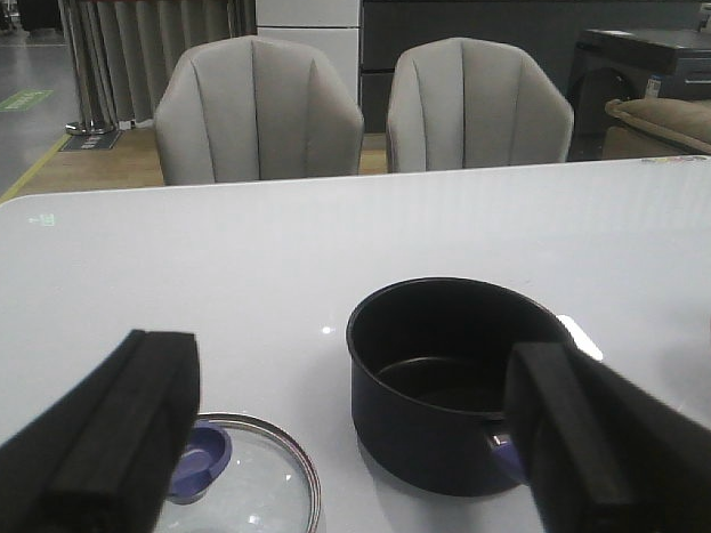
The camera depth at the point at [119, 268] is 0.678 m.
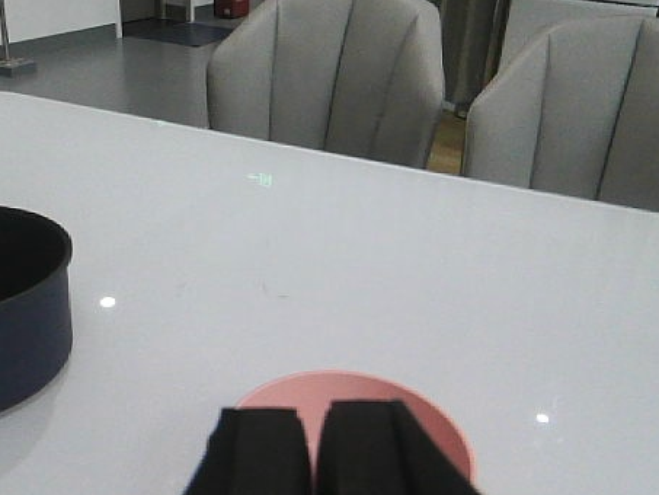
The camera depth at the point at [393, 130] is 1.378 m.
